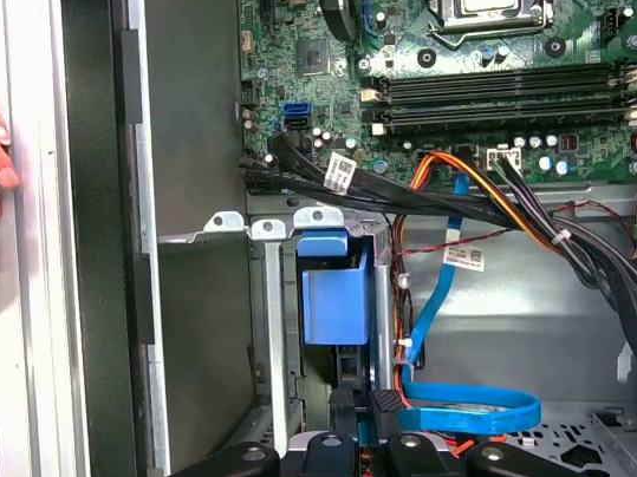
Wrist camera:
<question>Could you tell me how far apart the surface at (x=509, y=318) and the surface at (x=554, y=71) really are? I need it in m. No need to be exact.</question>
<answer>A string stretched from the surface at (x=509, y=318) to the surface at (x=554, y=71) would measure 0.16 metres.</answer>
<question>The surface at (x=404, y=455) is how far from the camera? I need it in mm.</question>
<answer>In camera coordinates, the surface at (x=404, y=455) has a depth of 103 millimetres.</answer>
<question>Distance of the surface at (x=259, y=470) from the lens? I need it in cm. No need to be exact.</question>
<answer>The z-distance from the camera to the surface at (x=259, y=470) is 10 centimetres.</answer>
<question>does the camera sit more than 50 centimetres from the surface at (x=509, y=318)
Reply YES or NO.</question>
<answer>NO.</answer>
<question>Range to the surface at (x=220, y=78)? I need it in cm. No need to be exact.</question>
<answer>From the lens, the surface at (x=220, y=78) is about 28 centimetres away.</answer>
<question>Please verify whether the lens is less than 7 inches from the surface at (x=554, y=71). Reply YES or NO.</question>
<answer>NO.</answer>
